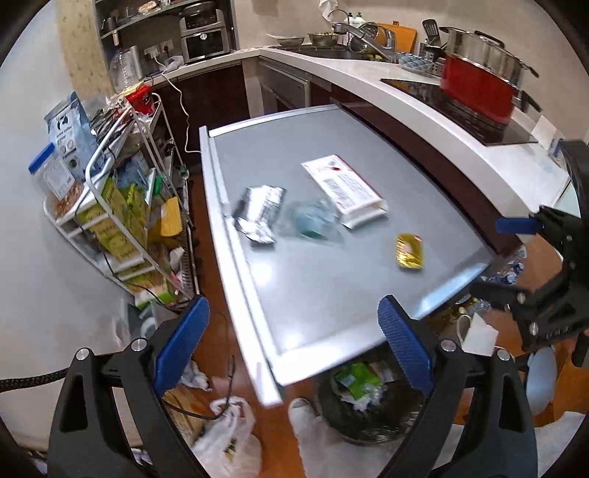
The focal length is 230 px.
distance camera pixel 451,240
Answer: roughly 28.1cm
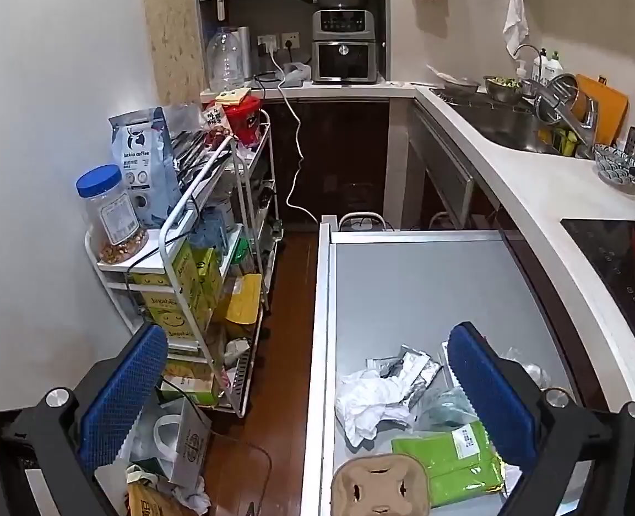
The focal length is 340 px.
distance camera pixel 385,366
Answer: roughly 42.8cm
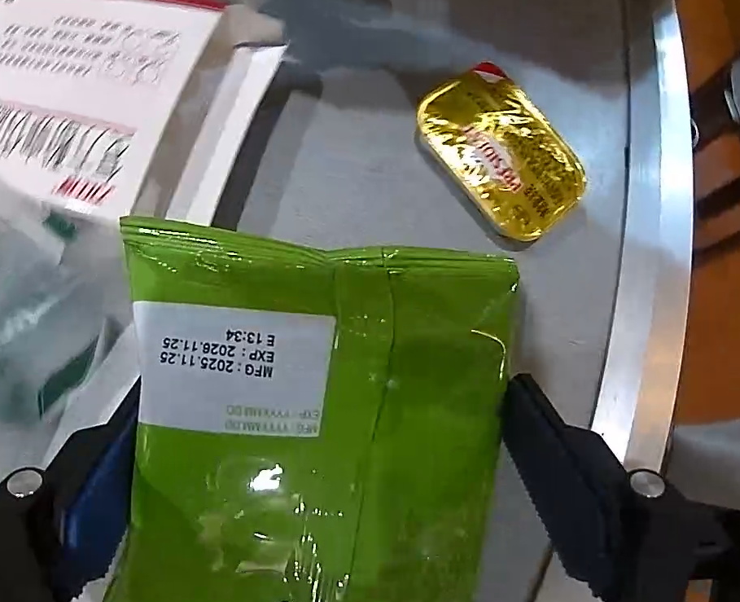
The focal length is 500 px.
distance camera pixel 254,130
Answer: roughly 13.3cm
